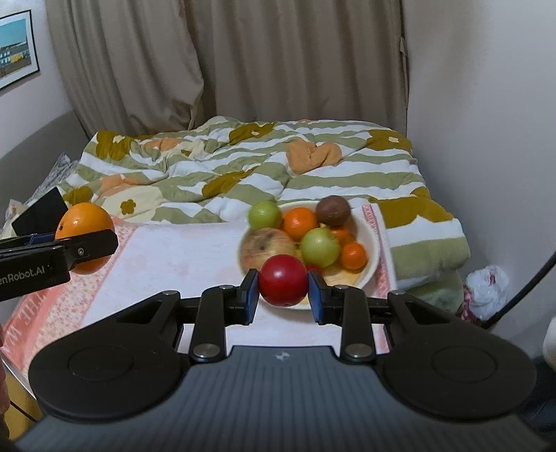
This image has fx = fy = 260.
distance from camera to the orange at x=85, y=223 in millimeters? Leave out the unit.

151

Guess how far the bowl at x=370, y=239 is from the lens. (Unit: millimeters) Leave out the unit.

357

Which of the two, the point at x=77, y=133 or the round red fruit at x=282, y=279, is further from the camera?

point at x=77, y=133

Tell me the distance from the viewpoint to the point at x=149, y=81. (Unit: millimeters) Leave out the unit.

1214

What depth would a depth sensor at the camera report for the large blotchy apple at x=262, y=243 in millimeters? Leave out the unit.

329

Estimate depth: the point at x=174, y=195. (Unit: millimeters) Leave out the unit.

878

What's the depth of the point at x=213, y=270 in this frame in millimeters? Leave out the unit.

382

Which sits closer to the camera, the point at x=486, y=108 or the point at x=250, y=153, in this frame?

point at x=486, y=108

